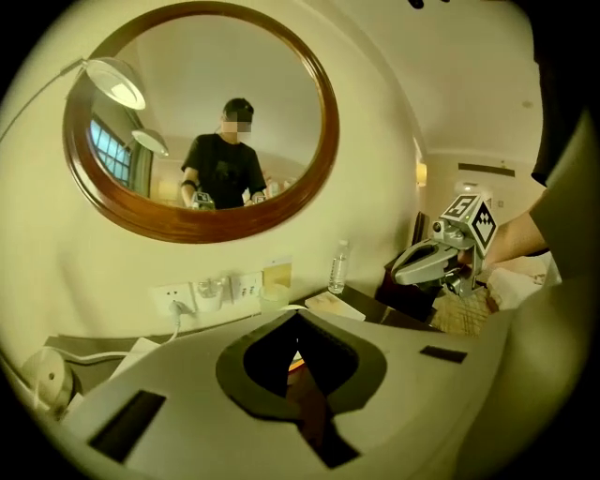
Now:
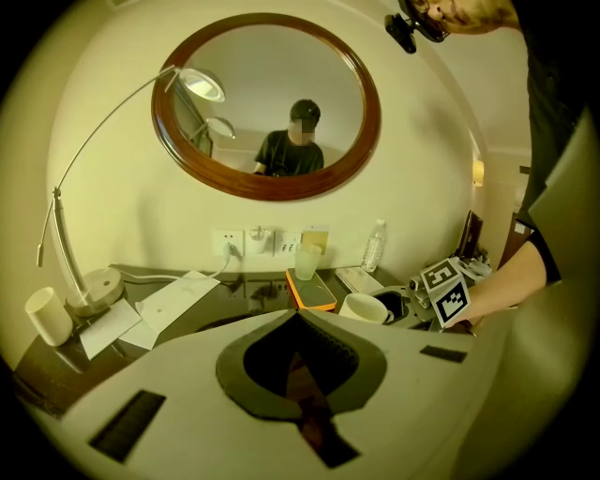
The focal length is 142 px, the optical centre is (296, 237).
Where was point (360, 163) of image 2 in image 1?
[320, 182]
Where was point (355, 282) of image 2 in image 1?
[328, 309]
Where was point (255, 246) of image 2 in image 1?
[209, 304]
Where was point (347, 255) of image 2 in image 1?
[314, 282]
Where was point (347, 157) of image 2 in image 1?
[306, 177]
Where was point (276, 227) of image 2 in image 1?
[230, 270]
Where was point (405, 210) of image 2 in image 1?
[363, 222]
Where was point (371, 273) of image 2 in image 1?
[340, 295]
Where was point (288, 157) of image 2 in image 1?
[236, 181]
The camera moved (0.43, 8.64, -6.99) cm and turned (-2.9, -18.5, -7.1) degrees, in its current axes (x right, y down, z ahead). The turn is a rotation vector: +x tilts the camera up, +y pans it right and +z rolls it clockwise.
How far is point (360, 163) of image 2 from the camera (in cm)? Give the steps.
Match in image 1: (320, 182)
Lens distortion: too large to triangulate
Depth by eye ~ 44.7 cm
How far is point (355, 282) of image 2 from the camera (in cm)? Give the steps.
Match in image 1: (328, 309)
Lens distortion: too large to triangulate
Depth by eye ~ 43.9 cm
